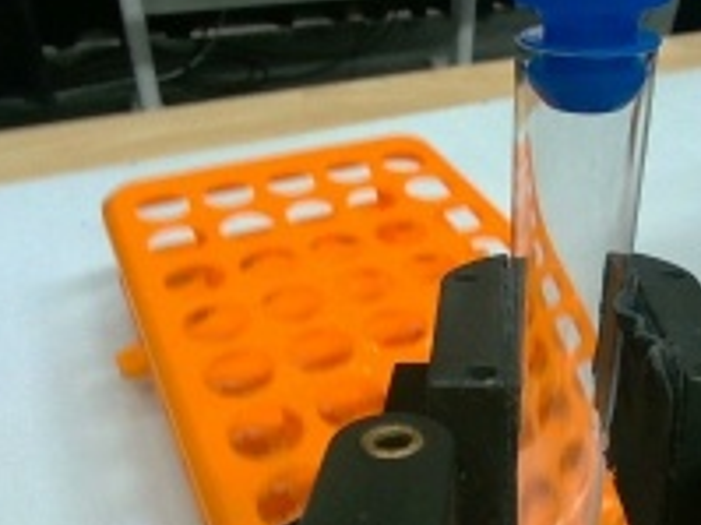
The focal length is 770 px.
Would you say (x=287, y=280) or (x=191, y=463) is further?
(x=287, y=280)

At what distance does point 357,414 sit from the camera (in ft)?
0.648

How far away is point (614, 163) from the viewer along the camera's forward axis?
6.9 centimetres

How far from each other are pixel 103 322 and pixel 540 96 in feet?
0.852

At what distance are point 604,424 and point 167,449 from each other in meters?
0.197

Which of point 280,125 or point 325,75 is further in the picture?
point 325,75

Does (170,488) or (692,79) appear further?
(692,79)

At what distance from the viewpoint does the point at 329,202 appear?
0.279 metres

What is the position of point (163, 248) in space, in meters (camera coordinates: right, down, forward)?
(-0.057, -0.004, 0.257)

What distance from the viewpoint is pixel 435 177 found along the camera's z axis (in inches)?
11.54

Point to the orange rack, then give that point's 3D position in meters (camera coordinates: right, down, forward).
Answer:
(325,311), at (-0.006, 0.015, 0.228)

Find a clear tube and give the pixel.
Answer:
(572, 350)

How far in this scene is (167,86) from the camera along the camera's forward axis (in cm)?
198.3

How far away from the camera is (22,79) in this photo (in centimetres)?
163.8

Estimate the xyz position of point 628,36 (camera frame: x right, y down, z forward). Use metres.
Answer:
(0.024, -0.020, 0.064)

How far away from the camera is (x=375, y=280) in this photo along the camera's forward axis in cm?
24.3

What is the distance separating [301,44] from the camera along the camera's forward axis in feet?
7.243

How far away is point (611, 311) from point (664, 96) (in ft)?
1.461
